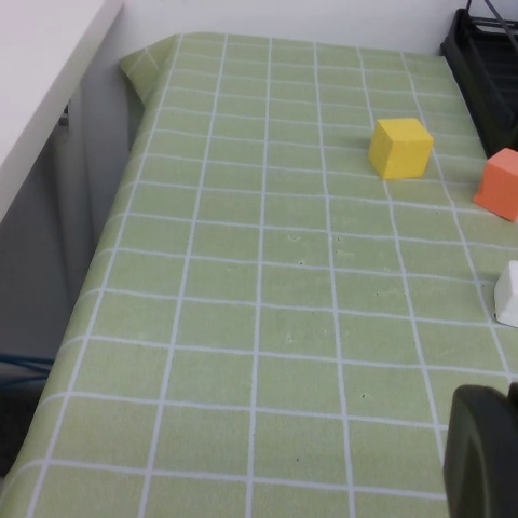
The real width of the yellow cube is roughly 5.2 cm.
